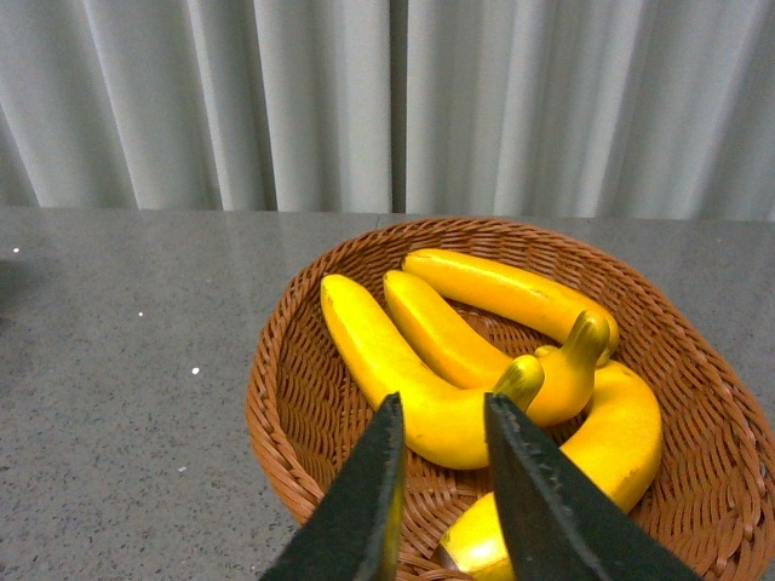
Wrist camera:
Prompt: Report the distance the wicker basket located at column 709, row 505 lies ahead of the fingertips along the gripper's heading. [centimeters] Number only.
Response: 5.8

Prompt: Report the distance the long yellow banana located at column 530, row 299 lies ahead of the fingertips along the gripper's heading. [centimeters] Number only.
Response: 23.1

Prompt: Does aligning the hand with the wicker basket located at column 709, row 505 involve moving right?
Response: yes

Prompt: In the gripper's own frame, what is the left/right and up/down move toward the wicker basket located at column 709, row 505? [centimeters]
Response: right by 13.1; down by 11.2

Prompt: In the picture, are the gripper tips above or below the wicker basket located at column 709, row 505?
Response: above

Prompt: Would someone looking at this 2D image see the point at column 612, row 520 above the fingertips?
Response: no

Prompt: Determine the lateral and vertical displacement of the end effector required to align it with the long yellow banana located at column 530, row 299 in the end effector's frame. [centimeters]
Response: right by 9.7; down by 11.0

